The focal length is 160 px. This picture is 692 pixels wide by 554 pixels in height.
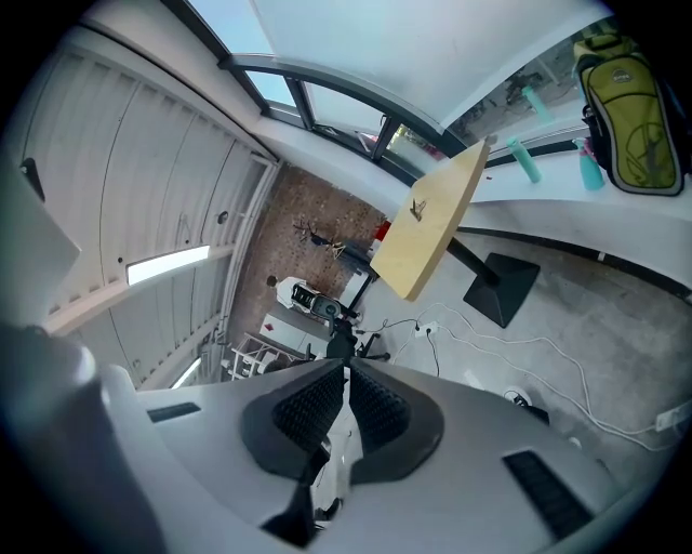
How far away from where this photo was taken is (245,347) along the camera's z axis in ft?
12.349

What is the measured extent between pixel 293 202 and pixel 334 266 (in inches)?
59.45

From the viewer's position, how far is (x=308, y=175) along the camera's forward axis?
2.780 meters

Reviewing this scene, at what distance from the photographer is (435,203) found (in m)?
0.560

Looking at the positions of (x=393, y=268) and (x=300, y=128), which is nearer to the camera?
(x=393, y=268)

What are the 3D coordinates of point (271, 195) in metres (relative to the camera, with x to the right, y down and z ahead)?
(-1.490, -1.626, 2.859)

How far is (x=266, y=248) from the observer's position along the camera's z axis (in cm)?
317.5

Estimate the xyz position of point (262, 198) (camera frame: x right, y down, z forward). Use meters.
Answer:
(-1.601, -1.487, 2.693)

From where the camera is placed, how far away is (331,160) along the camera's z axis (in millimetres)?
1720

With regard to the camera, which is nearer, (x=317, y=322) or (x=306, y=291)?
(x=306, y=291)

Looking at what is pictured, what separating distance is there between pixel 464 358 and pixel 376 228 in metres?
2.698

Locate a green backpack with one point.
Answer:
(627, 119)

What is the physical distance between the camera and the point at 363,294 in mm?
3314

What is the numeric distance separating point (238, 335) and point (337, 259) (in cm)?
347.2

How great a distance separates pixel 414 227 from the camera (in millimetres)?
651

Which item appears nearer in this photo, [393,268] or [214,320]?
[393,268]

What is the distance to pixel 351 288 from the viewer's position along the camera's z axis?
3421 millimetres

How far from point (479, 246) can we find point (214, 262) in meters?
4.114
